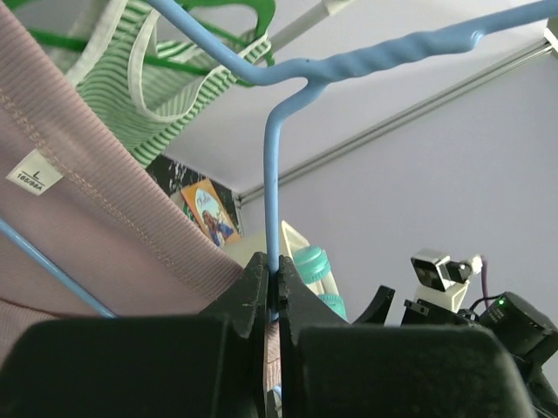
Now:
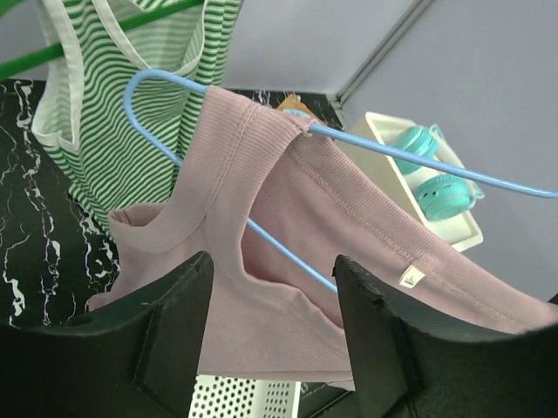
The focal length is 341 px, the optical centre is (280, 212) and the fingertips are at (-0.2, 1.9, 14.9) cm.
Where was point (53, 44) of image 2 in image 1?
[76, 38]
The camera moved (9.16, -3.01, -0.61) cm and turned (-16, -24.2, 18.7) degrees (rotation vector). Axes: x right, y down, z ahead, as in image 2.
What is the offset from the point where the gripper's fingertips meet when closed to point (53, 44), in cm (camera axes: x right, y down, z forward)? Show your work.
Same point in image 1: (76, 38)
Lens distortion: small
With the camera's turn undone = (76, 38) rotated by (16, 24.2, -18.7) degrees = (166, 1)
Parallax in x = 166 − 53 = 113 px
Pixels from centre = 166 − 280 = -114 px
Depth = (focal length × move right − pixels from centre × move ahead) / parallax = (341 × 9.16 − (-114) × (-0.61)) / 113 = (3123.56 − 69.54) / 113 = 3054.02 / 113 = 27.0 cm
Right of the camera ≈ -18.2 cm
Down from the camera ≈ -13.5 cm
From the fingertips = (right, down, depth) − fingertips = (-18.2, -13.5, 27.0) − (-0.2, 1.9, 14.9) = (-18.0, -15.4, 12.1) cm
Between the fingers? no
